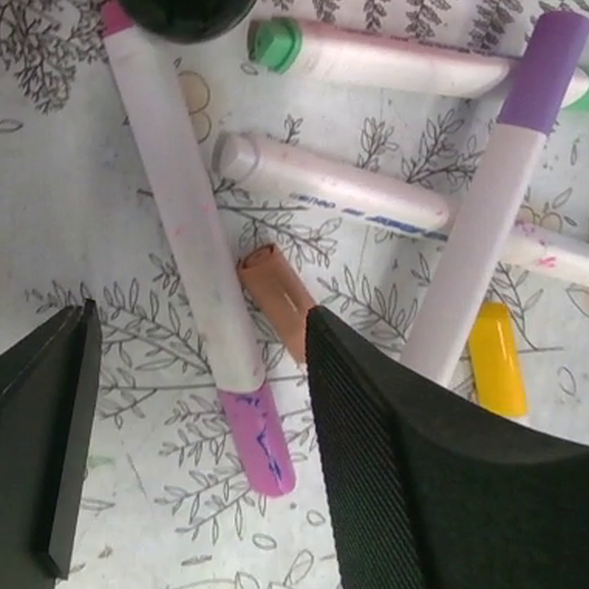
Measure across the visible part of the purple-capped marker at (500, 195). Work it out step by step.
Actual size ≈ 1.2 cm
Endpoints: (471, 184), (520, 203)
Size in the image = √((520 - 471)² + (203 - 184)²) = 53 px
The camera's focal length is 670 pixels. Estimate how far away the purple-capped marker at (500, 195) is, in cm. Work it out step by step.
Depth = focal length · actual size / size in the image = 670 · 1.2 / 53 = 15.2 cm
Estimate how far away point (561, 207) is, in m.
0.193
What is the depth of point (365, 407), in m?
0.088
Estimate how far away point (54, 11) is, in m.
0.142
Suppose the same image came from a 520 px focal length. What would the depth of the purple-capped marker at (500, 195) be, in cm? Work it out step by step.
Depth = focal length · actual size / size in the image = 520 · 1.2 / 53 = 11.8 cm
